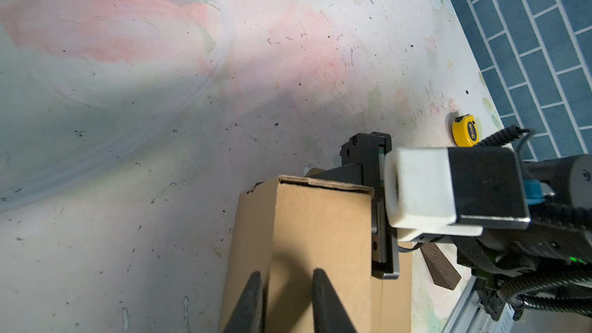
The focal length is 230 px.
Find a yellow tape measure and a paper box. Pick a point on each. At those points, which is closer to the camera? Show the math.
Yellow tape measure: pixel (466, 131), depth ≈ 41.9 cm
Paper box: pixel (321, 236), depth ≈ 10.7 cm
Compare the depths: 10.7 < 41.9
Closer to the camera: paper box
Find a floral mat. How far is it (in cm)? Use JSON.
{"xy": [146, 137], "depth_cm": 21.4}
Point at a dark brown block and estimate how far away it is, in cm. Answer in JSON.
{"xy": [440, 266], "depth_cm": 34.6}
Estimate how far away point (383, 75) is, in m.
0.379
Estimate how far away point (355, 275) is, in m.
0.106
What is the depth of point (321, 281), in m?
0.085
